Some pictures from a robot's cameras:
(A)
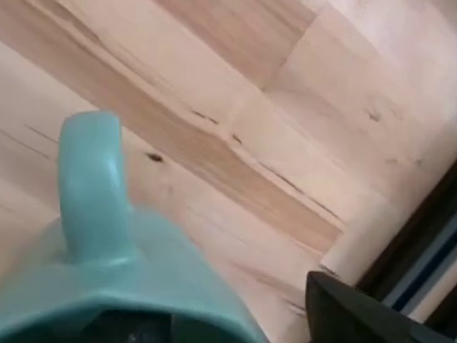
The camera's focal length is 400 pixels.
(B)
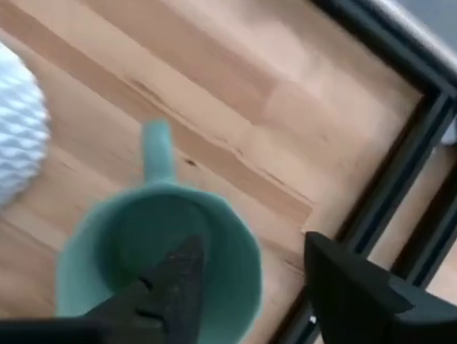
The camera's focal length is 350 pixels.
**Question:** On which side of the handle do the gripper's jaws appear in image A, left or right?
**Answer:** right

